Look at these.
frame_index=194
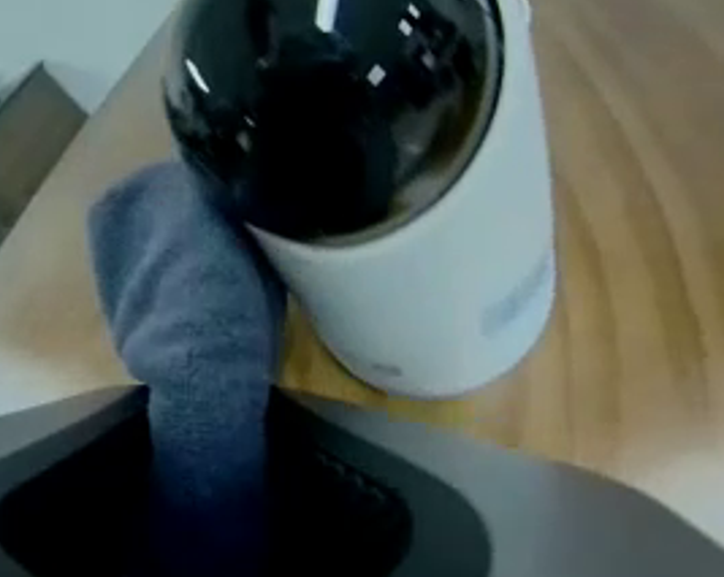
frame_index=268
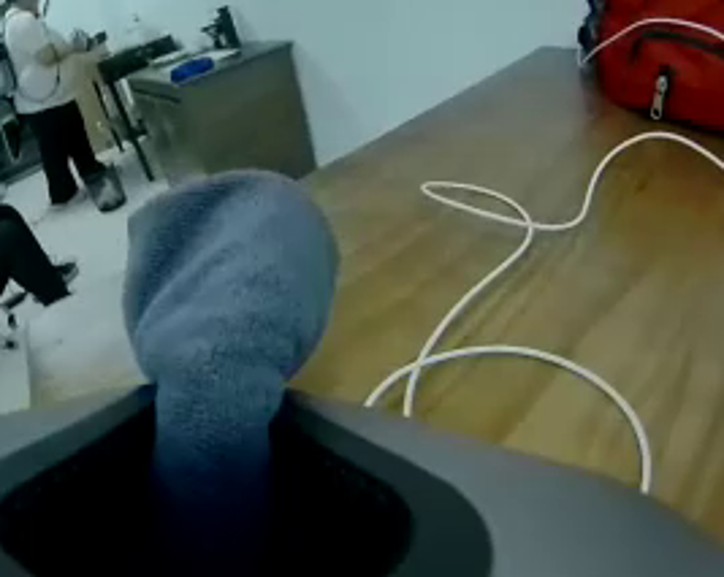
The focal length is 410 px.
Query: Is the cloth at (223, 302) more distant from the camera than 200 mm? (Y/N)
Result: N.
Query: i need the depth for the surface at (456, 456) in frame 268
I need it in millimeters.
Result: About 85 mm.
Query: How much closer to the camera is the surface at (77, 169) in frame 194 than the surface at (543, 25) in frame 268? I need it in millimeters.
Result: 468 mm.
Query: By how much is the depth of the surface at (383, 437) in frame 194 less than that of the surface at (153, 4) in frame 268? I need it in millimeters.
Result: 1746 mm.
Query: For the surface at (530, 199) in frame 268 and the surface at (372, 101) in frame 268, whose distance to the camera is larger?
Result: The surface at (372, 101) in frame 268.
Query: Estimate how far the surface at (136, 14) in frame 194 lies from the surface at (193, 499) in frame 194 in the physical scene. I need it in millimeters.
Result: About 1274 mm.
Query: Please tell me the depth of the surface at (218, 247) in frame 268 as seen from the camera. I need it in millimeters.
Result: About 97 mm.
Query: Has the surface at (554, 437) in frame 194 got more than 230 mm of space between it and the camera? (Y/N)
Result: N.
